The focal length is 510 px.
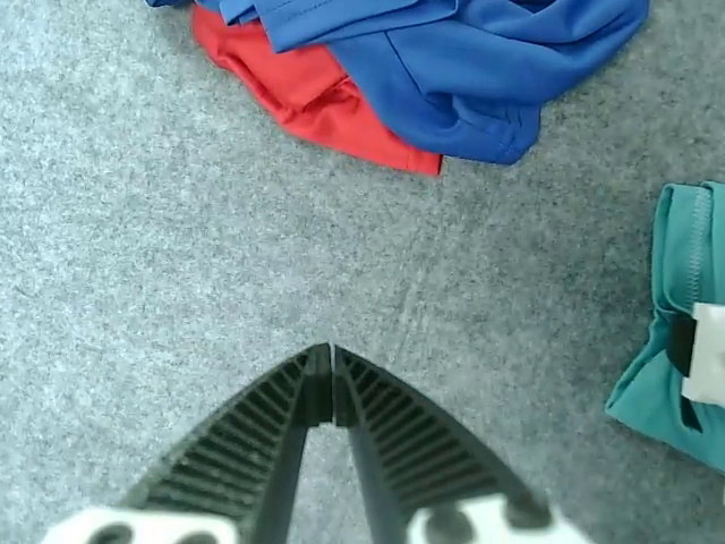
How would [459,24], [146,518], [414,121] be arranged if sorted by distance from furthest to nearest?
[414,121] > [459,24] > [146,518]

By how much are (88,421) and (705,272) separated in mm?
330

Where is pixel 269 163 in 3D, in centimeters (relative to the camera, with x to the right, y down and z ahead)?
(-5.0, -6.1, 28.3)

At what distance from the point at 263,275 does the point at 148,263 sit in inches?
2.59

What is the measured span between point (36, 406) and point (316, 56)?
0.246m

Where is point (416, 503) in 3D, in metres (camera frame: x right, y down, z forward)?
(0.009, 0.036, 0.080)

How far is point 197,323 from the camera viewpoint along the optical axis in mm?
284

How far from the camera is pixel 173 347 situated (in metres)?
0.285

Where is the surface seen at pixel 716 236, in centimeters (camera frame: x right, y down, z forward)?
(16.8, -1.8, 24.2)

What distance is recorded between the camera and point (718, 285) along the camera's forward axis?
240 millimetres

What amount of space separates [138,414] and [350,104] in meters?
0.204

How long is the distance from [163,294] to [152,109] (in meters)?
0.105

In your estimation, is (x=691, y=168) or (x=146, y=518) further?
(x=691, y=168)

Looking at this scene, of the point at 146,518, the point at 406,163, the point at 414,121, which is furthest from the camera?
the point at 406,163

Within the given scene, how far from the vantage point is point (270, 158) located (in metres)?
0.283

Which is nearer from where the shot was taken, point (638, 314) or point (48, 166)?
point (638, 314)

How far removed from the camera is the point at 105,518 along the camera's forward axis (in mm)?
73

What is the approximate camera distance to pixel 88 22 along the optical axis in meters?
0.296

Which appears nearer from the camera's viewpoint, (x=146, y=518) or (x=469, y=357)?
(x=146, y=518)

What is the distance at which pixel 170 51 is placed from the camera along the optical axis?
291 millimetres

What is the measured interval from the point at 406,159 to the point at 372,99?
4.0cm

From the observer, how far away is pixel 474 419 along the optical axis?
26.8cm

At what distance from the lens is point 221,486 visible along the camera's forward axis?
0.276 ft
